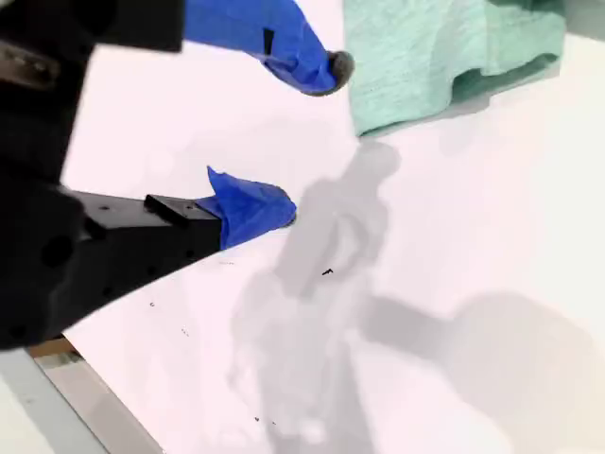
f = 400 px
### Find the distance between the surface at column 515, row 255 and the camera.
11.8 centimetres.

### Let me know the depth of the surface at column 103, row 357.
23.8 centimetres from the camera.

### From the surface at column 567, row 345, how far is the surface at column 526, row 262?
They're about 2.5 centimetres apart.

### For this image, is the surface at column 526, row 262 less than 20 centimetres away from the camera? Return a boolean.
True

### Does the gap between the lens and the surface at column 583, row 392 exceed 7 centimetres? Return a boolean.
True

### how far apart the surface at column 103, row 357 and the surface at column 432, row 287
approx 20.3 centimetres

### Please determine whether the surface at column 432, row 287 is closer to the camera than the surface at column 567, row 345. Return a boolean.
False

